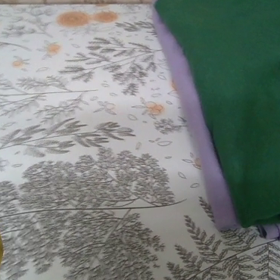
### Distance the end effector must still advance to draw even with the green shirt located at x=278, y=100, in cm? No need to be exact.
14

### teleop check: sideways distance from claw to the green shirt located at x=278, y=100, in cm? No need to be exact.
right 10

